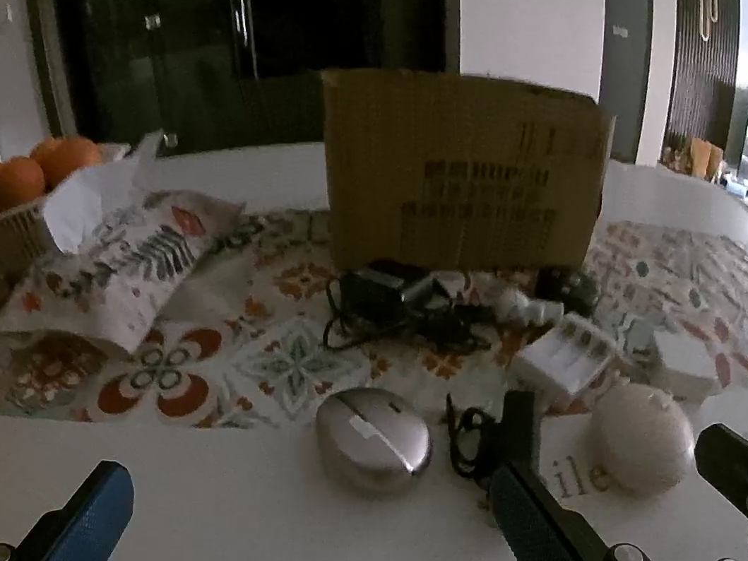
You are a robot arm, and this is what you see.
Measured lengthwise in real life, which is shorter, the cardboard box at (448, 172) or the silver oval mouse?

The silver oval mouse

With respect to the camera, is the silver oval mouse moved farther or closer when it's brought to the cardboard box at (448, 172)?

Farther

If the robot picked up the silver oval mouse, which horizontal direction would it need to carry it to reach the floral tissue pouch?

Left

Which way in the image, up or down, should the robot move the silver oval mouse to put it at the floral tissue pouch?

Up

left or right: which way does the cardboard box at (448, 172) go to reach the floral tissue pouch?

Left

